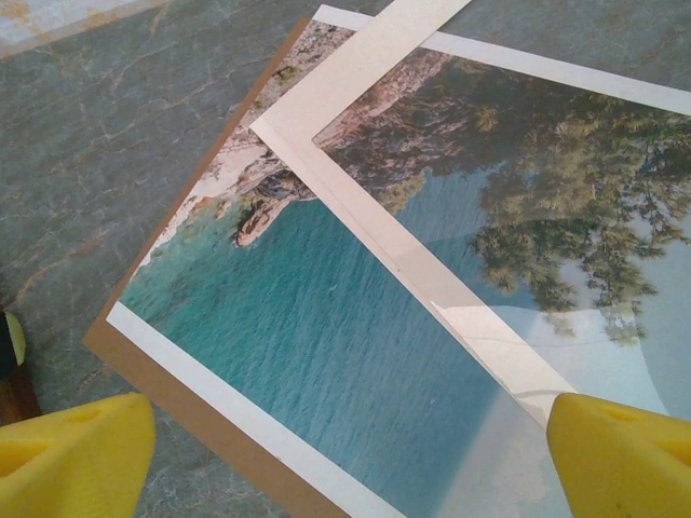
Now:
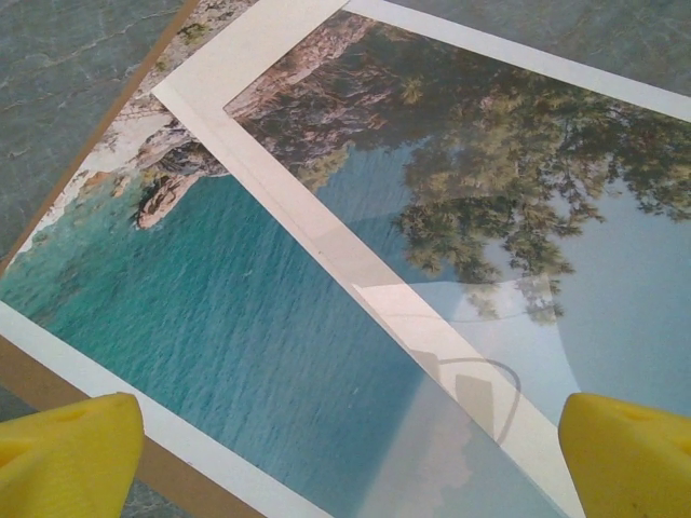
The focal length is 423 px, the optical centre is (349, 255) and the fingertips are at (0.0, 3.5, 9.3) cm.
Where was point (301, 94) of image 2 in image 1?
[382, 125]
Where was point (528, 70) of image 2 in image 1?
[605, 95]
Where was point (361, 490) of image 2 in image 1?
[437, 496]
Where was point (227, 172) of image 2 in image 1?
[315, 196]
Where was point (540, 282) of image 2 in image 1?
[619, 302]
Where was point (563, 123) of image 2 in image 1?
[643, 145]
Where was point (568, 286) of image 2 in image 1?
[650, 307]
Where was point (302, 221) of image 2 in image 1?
[383, 241]
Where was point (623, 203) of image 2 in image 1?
out of view
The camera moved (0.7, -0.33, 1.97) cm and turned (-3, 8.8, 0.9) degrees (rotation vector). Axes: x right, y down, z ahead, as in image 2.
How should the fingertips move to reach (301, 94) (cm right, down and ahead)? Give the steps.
Match in image 1: (382, 125)
Lens distortion: small
Without the rotation = (382, 125) rotated by (3, -8.8, -0.9) degrees = (315, 100)
Shift in x = 315 - 301 = 14 px
Pixels from centre = 315 - 349 = -34 px
Depth = (focal length * move right - pixels from centre * move ahead) / shift = (423 * 0.7 - (-34) * 1.97) / 14 = (296.1 - (-66.98)) / 14 = 363.08 / 14 = 25.9 cm
Right of the camera = (x - centre x) * depth / focal length = (301 - 349) * 25.9 / 423 = -2.9 cm
Down from the camera = (y - centre y) * depth / focal length = (94 - 255) * 25.9 / 423 = -9.9 cm
From the fingertips = (right, down, depth) - fingertips = (-2.9, -9.9, 25.9) - (0.0, 3.5, 9.3) = (-2.9, -13.4, 16.6) cm
Between the fingers? no
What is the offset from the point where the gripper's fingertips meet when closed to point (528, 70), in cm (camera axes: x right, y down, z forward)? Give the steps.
Match in image 1: (605, 95)
Lens distortion: small
Without the rotation = (605, 95) rotated by (3, -8.8, -0.9) degrees = (525, 79)
Shift in y = 79 - 70 = 9 px, too small to triangulate
Depth by eye: about 25.0 cm
Right of the camera = (x - centre x) * depth / focal length = (528 - 349) * 25.0 / 423 = 10.6 cm
Down from the camera = (y - centre y) * depth / focal length = (70 - 255) * 25.0 / 423 = -10.9 cm
From the fingertips = (right, down, depth) - fingertips = (10.6, -10.9, 25.0) - (0.0, 3.5, 9.3) = (10.6, -14.4, 15.7) cm
Between the fingers? no
